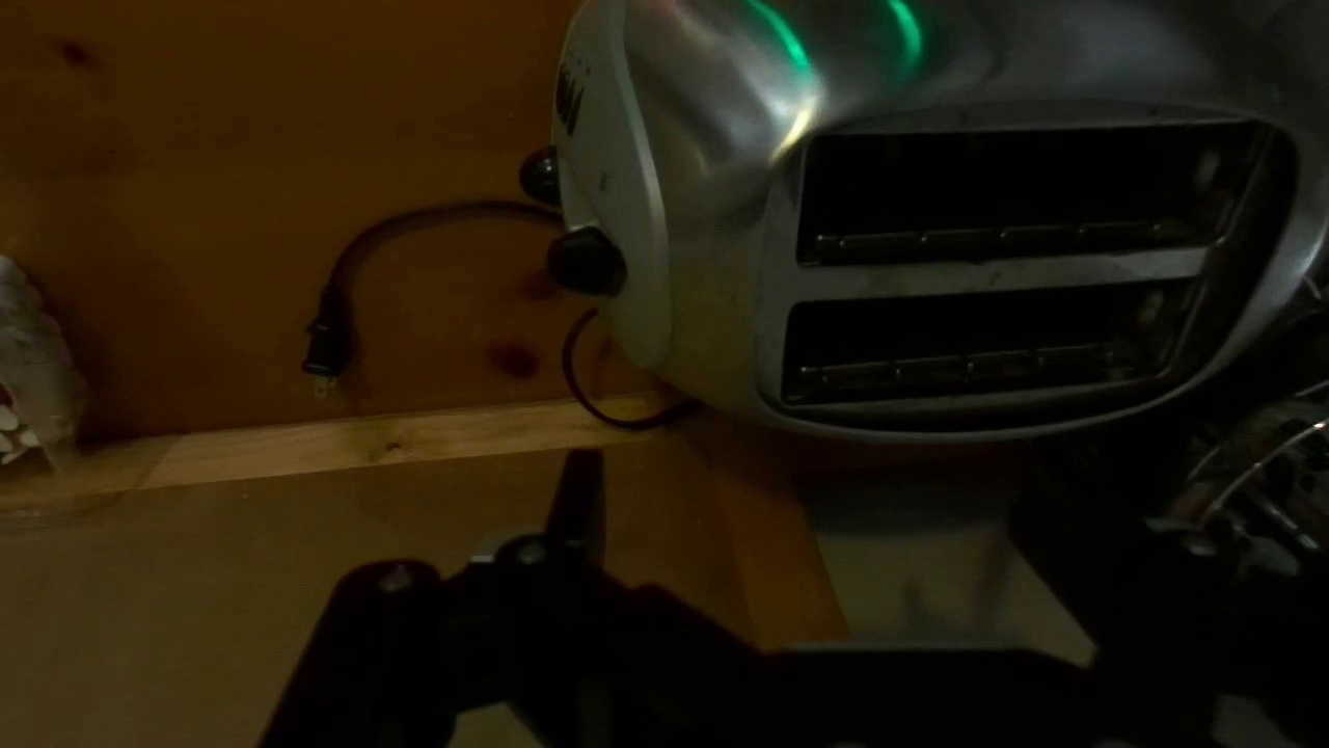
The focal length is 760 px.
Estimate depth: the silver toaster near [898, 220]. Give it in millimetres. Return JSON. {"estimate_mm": 233}
